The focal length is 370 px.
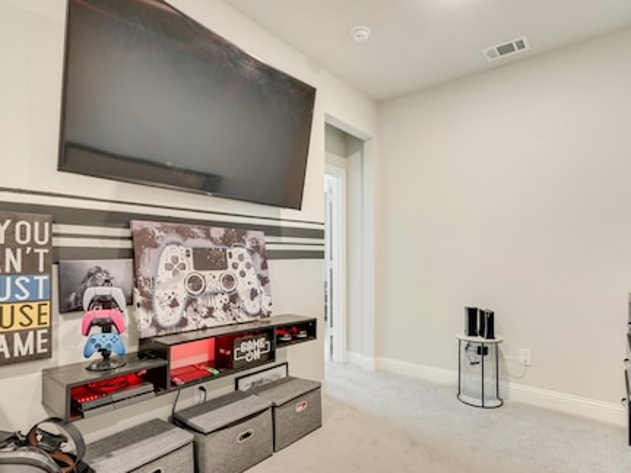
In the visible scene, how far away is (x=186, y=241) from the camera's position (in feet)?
7.20

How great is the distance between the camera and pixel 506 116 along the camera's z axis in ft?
10.3

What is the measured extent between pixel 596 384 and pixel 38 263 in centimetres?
356

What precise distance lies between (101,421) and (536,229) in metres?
3.21

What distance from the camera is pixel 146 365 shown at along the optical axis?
173 cm

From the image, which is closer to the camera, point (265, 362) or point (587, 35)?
point (265, 362)

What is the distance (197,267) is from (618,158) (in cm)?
299

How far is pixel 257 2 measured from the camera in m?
2.51

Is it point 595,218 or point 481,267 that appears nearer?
point 595,218

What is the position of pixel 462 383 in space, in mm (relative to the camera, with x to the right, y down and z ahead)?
(1301, 1305, 3151)

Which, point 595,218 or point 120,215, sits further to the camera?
point 595,218

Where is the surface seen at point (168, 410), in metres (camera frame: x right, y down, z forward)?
(-0.84, 1.01, 2.08)

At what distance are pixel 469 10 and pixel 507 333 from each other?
7.93 ft

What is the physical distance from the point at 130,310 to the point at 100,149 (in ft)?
2.71

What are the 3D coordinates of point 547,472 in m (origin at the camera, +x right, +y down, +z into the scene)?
(1.28, 1.31, 1.92)

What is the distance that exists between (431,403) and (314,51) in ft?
9.71

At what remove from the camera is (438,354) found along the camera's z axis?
11.1ft

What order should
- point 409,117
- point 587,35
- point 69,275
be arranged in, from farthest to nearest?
point 409,117, point 587,35, point 69,275

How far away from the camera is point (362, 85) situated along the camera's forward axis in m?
3.58

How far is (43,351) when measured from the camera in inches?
64.1

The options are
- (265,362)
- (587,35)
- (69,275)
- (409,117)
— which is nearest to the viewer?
(69,275)

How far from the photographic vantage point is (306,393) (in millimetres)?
2371

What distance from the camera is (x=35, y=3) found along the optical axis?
1740mm
